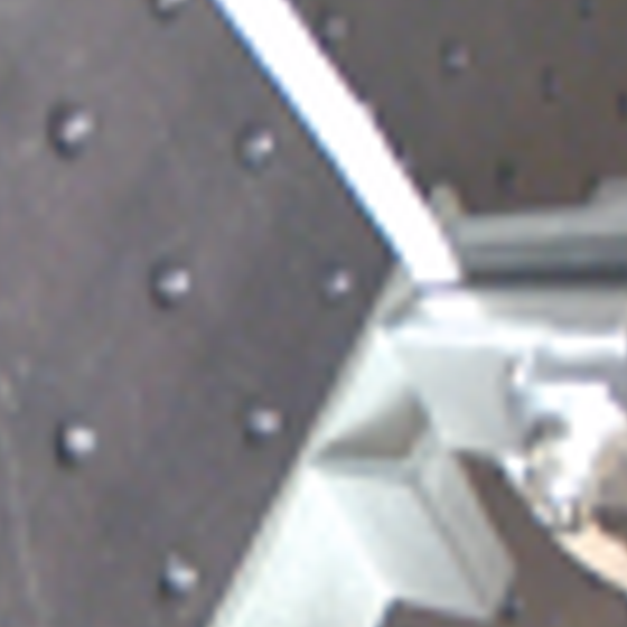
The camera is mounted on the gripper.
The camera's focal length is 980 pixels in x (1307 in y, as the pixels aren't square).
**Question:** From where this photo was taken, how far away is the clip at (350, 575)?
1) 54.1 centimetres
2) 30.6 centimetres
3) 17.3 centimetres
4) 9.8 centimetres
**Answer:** 3

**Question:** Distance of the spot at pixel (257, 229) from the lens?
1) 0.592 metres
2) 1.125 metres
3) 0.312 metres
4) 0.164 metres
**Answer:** 4

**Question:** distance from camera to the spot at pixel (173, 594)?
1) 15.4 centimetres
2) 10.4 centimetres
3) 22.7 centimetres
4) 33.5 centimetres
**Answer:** 1

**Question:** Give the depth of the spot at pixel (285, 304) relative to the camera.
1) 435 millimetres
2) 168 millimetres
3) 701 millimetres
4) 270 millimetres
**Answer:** 2

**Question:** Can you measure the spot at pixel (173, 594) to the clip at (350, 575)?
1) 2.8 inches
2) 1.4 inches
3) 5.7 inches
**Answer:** 2

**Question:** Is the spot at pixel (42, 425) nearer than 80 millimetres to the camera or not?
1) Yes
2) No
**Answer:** 2

